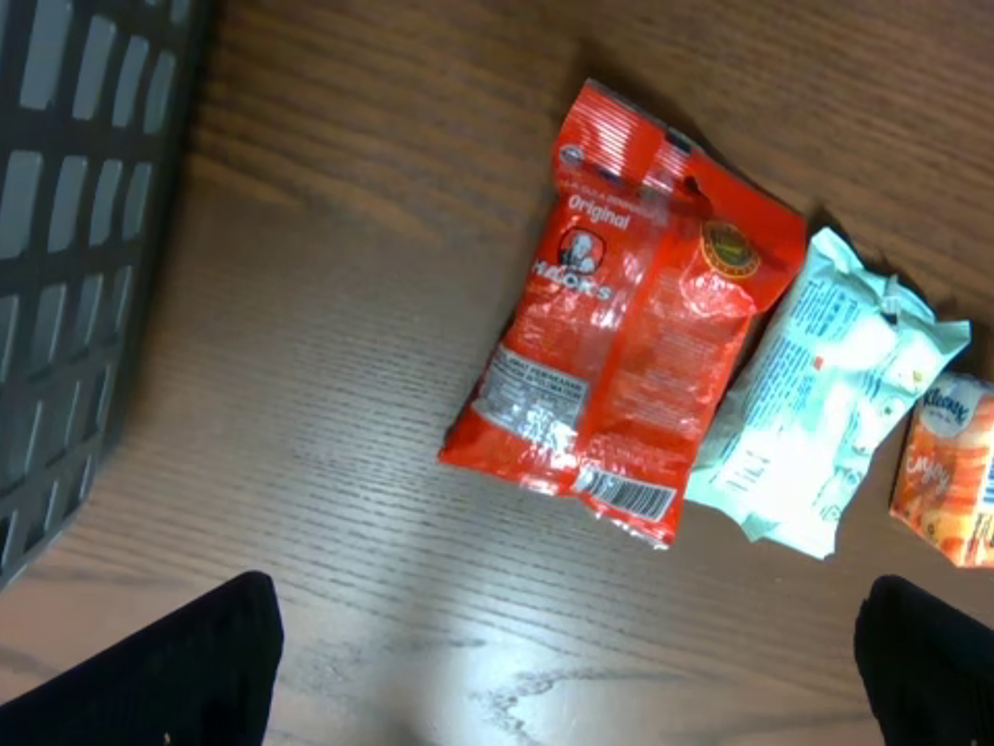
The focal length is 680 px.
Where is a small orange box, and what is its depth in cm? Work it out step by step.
Position in the image: (970, 477)
Edge pixels: (939, 550), (992, 386)
Span in pixels = sqrt((992 - 939)^2 + (550 - 386)^2) = 172 px
Actual span: about 7.3 cm
Distance = focal length * actual span / span in pixels = 680 * 7.3 / 172 = 28.9 cm
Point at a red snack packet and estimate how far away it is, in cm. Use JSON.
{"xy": [620, 311], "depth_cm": 26.3}
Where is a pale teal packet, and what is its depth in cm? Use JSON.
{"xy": [823, 405], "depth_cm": 28.5}
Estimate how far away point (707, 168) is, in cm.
27.2
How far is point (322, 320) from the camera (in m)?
0.29
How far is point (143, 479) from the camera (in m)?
0.30
